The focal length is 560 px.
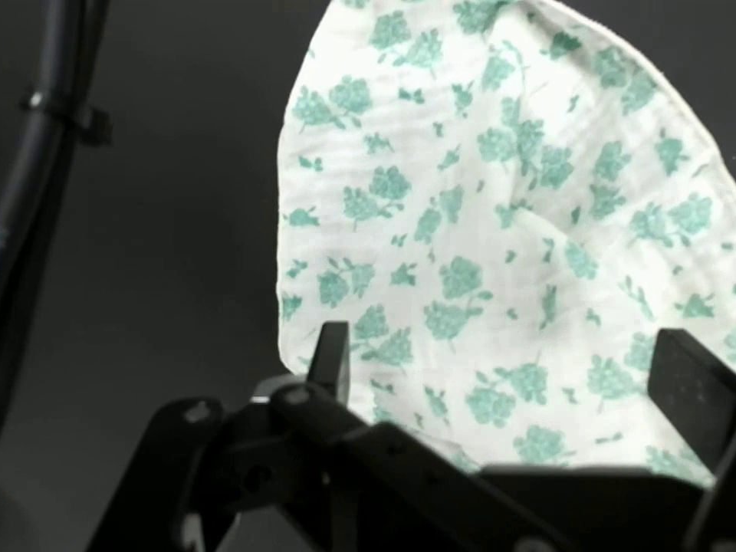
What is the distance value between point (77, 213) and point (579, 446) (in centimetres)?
20.9

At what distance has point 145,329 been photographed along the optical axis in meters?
0.231

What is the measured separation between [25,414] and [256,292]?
0.391ft

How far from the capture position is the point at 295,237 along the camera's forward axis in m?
0.198

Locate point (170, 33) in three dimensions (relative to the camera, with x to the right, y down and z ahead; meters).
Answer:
(-0.070, -0.087, 0.206)

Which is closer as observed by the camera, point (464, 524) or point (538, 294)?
point (464, 524)

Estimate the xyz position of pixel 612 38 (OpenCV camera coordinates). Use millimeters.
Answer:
(78, -76, 176)

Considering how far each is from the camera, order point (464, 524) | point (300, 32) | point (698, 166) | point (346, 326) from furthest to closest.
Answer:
1. point (300, 32)
2. point (698, 166)
3. point (346, 326)
4. point (464, 524)

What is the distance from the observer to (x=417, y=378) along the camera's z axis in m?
0.203

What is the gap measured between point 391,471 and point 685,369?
3.64 inches

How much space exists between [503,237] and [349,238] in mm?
53

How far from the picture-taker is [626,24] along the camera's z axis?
18.1cm

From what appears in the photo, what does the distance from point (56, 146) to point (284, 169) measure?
0.311 feet

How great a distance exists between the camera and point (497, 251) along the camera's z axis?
19.3cm

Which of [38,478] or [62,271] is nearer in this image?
[62,271]

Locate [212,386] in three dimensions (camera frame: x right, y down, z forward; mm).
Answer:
(-63, 45, 232)

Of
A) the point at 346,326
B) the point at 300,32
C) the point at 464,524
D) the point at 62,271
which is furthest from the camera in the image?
the point at 62,271

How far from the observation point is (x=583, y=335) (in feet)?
0.630

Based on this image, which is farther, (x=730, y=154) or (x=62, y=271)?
(x=62, y=271)

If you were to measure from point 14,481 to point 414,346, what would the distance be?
0.192 metres

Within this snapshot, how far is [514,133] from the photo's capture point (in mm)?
185

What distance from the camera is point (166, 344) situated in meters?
0.231

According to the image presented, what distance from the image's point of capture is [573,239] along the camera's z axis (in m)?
0.190
